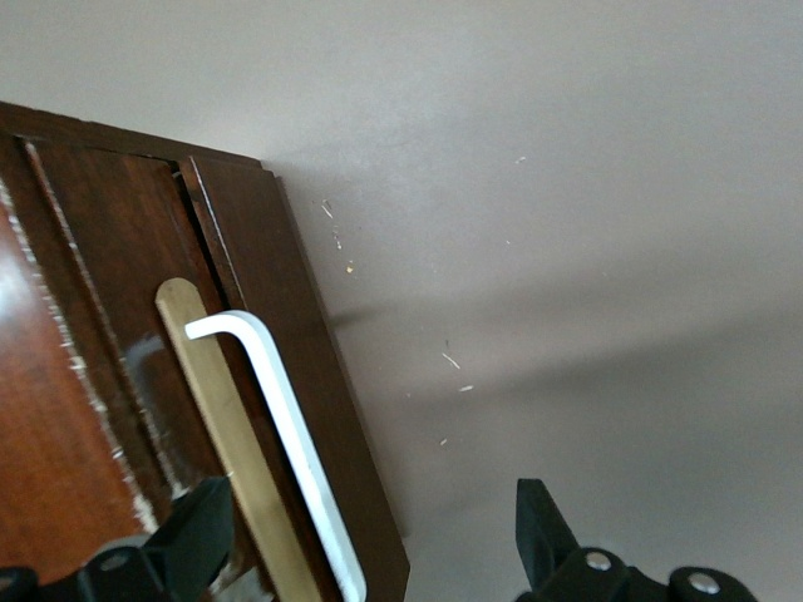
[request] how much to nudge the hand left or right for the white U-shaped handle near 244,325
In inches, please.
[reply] 2.3 inches left.
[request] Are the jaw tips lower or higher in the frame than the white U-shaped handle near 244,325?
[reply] Lower.
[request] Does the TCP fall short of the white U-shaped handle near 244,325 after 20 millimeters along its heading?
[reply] Yes.
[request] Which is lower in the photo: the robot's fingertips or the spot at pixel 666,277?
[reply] The robot's fingertips.
